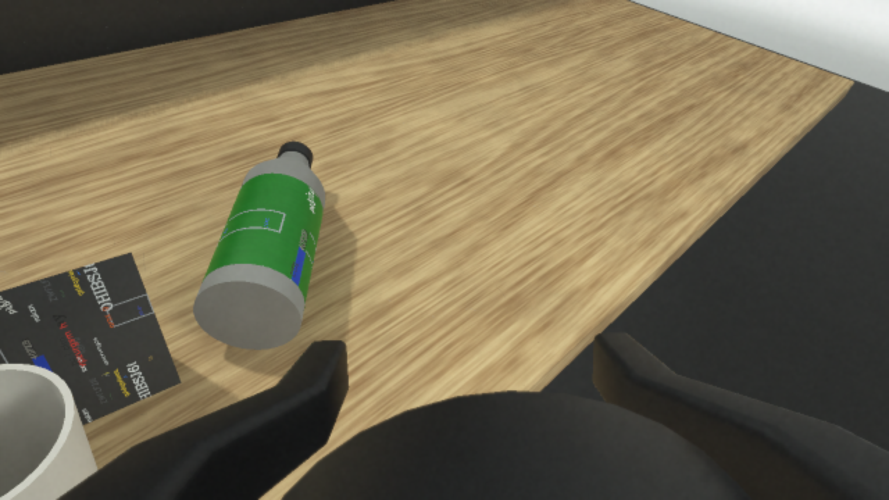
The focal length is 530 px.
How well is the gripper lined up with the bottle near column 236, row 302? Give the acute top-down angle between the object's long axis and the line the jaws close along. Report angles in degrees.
88 deg
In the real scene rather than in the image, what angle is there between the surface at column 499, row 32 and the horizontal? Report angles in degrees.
0 deg
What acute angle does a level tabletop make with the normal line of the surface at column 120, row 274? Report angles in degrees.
16 deg
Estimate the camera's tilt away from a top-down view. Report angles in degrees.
49 deg
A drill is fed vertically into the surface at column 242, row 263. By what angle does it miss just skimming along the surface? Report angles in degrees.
85 deg
